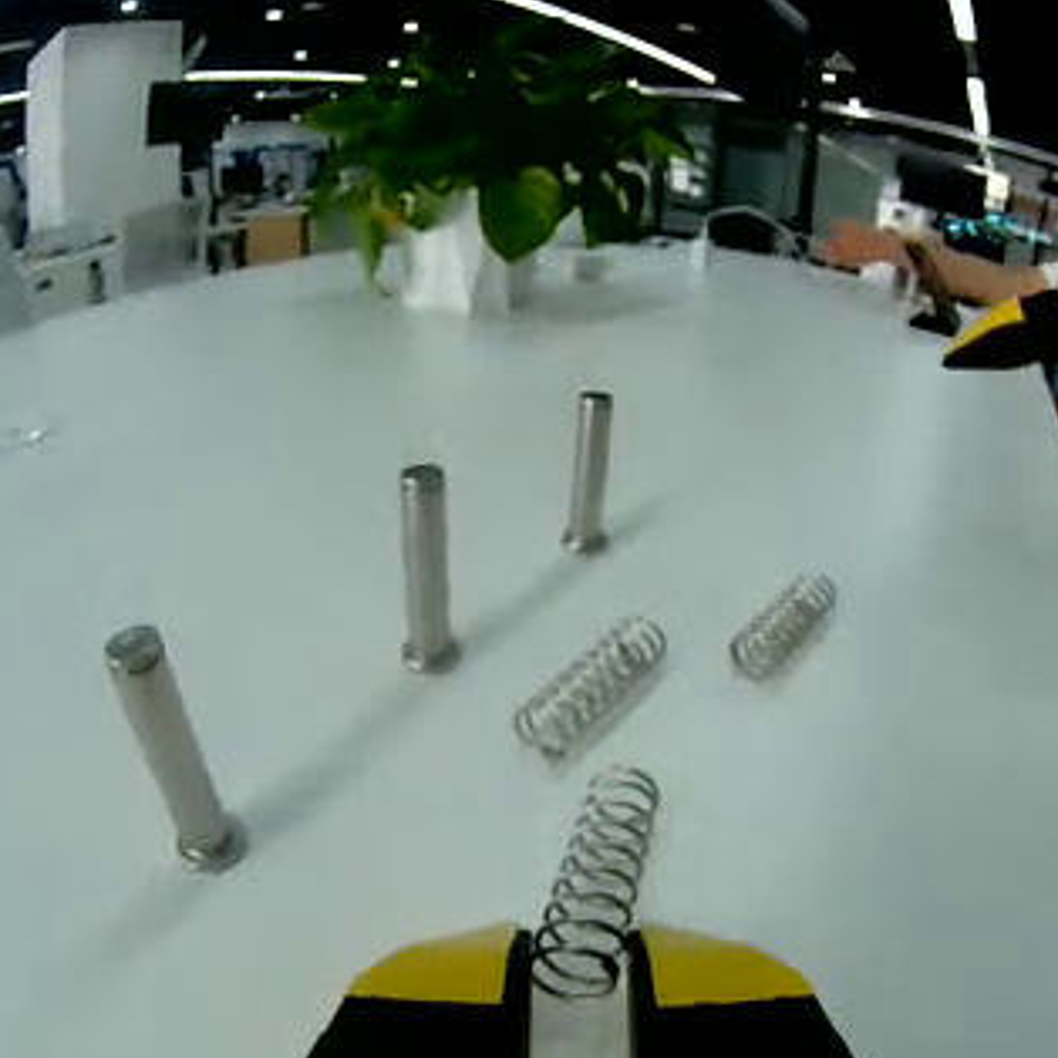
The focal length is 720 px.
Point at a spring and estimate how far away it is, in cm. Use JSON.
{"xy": [587, 914], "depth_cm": 14.0}
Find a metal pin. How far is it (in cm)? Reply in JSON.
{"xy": [207, 830], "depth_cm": 13.4}
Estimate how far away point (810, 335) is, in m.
0.700
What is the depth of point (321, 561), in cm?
24.8
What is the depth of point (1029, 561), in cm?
29.4
